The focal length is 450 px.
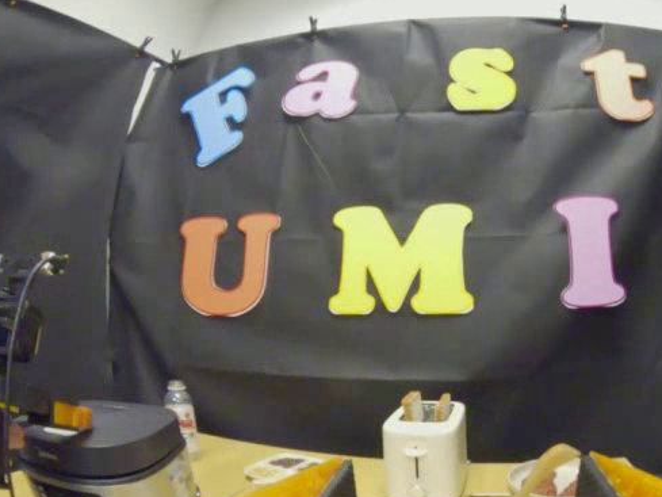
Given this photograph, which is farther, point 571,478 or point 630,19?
point 630,19

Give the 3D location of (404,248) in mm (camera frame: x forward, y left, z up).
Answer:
(1088, -183, 0)

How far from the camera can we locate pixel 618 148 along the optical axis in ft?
3.101

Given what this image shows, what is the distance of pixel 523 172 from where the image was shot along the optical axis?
40.67 inches

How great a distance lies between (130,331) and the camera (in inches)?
48.84

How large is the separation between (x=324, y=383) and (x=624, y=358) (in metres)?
0.754

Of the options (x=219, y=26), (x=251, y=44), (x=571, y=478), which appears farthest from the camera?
(x=219, y=26)

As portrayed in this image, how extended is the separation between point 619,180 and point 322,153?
2.632ft

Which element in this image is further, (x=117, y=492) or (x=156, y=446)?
(x=156, y=446)

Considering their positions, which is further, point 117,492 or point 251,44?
point 251,44

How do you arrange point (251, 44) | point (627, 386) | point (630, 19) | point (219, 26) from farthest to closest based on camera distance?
point (219, 26)
point (251, 44)
point (630, 19)
point (627, 386)

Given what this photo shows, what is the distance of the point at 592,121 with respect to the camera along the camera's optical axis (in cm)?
97.8

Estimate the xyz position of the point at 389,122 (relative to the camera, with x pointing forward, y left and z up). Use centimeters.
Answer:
(117.8, -14.5, 40.2)

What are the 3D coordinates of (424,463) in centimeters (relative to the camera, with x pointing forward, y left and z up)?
(60.1, -13.0, -38.5)

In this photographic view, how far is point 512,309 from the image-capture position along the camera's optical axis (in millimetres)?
951

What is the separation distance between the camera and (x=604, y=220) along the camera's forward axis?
0.910 metres

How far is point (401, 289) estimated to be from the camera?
1.062m

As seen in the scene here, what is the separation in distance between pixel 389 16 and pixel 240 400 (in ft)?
4.601

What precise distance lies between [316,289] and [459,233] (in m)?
0.399

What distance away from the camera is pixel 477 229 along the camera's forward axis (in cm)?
104.7

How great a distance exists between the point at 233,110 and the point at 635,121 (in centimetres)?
120.0

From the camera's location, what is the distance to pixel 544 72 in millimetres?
1078

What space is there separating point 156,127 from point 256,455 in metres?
1.188
